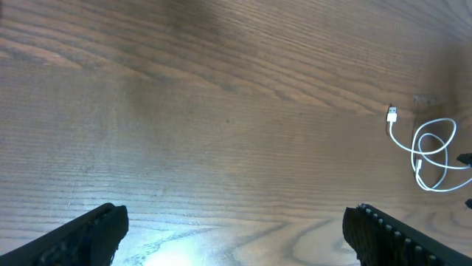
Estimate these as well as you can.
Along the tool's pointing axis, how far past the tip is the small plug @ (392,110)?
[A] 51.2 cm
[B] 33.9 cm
[B] 33.9 cm
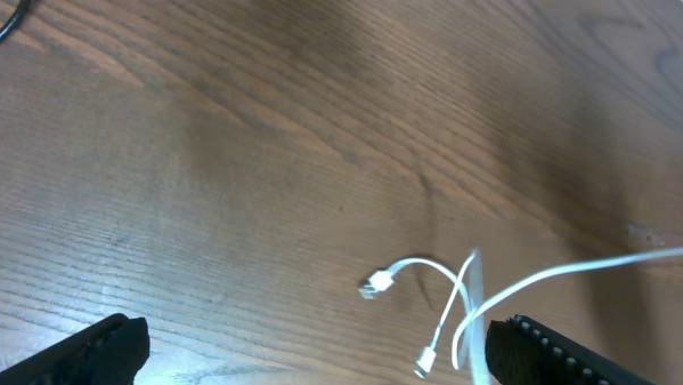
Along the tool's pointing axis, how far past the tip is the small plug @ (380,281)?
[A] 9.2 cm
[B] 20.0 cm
[B] 20.0 cm
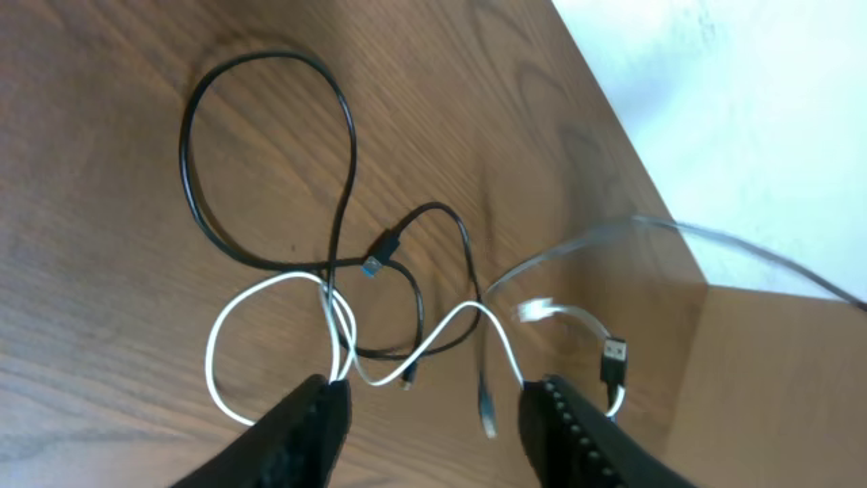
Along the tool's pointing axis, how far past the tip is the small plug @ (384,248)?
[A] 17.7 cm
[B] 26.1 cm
[B] 26.1 cm
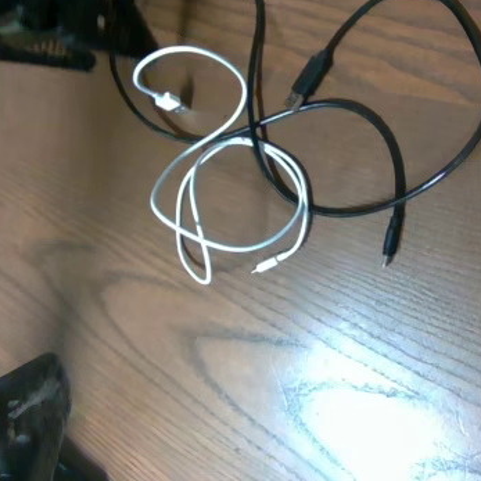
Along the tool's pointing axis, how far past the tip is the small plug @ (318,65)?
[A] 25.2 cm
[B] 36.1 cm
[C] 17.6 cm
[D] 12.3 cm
[A] 25.2 cm
